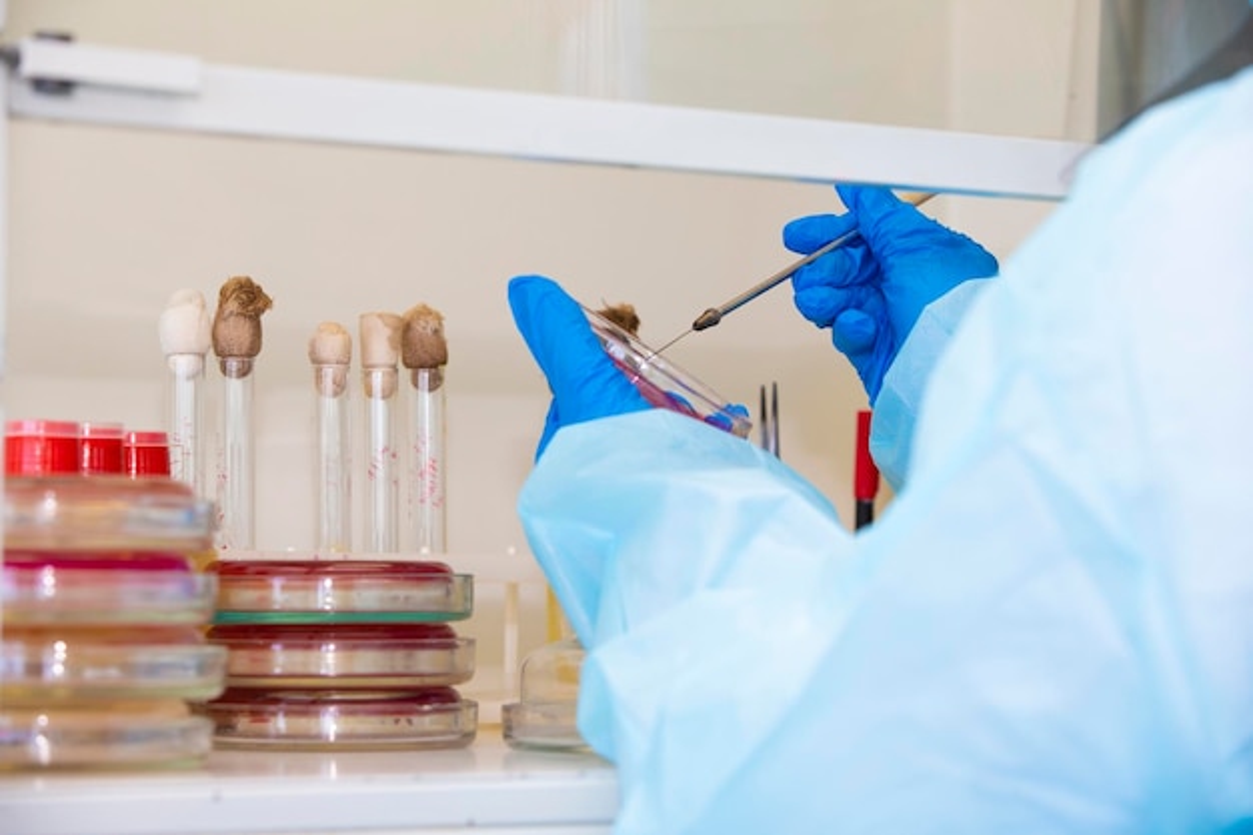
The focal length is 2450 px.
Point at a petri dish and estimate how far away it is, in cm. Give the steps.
Location: (343, 719)
Edge pixels: (205, 713), (477, 719)
Size in pixels = sqrt((477 - 205)**2 + (719 - 713)**2) = 272 px
Physical size ~ 10.5 cm
Distance = focal length * physical size / size in pixels = 2450 * 10.5 / 272 = 94.6 cm
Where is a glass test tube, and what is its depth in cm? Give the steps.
Location: (237, 455)
Edge pixels: (235, 547), (237, 357)
Size in pixels = sqrt((237 - 235)**2 + (547 - 357)**2) = 190 px
Physical size ~ 8.9 cm
Distance = focal length * physical size / size in pixels = 2450 * 8.9 / 190 = 114.8 cm
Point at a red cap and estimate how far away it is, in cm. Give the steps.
Location: (863, 461)
Edge pixels: (863, 409), (865, 499)
Size in pixels = sqrt((865 - 863)**2 + (499 - 409)**2) = 90 px
Physical size ~ 4.9 cm
Distance = focal length * physical size / size in pixels = 2450 * 4.9 / 90 = 133.4 cm
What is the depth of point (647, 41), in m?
0.914
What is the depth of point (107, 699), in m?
0.859
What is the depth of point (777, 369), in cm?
144.9
